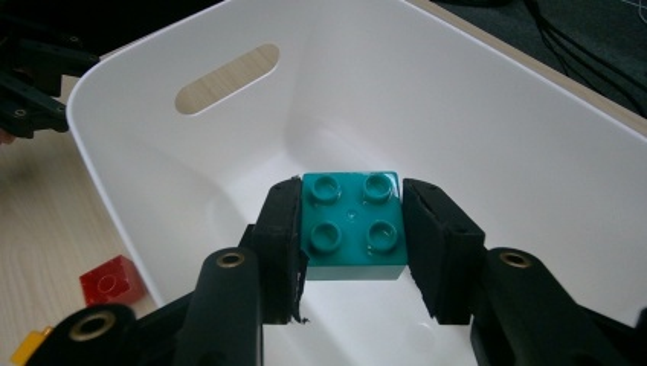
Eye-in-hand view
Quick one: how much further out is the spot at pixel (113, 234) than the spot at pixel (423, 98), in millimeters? About 63 mm
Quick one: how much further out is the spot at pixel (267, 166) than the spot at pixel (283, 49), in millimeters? About 66 mm
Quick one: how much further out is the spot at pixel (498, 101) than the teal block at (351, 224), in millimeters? About 80 mm
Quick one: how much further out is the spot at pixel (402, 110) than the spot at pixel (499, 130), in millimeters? About 56 mm
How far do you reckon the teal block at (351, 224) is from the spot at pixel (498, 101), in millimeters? About 131 mm
